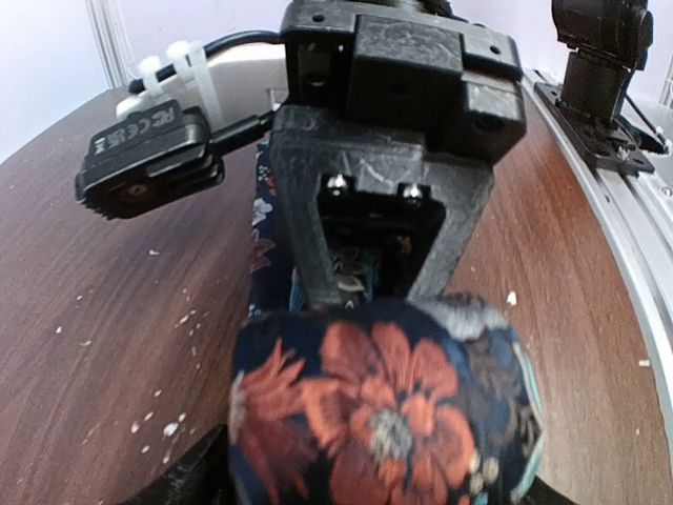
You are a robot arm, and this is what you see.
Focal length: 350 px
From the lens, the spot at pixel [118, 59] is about 20.9 inches away.
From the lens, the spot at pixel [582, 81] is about 9.4 inches away.
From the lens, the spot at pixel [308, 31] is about 2.7 inches away.
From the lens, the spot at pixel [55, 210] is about 8.6 inches away.
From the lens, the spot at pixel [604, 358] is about 4.5 inches away.
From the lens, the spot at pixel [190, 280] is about 6.2 inches away.
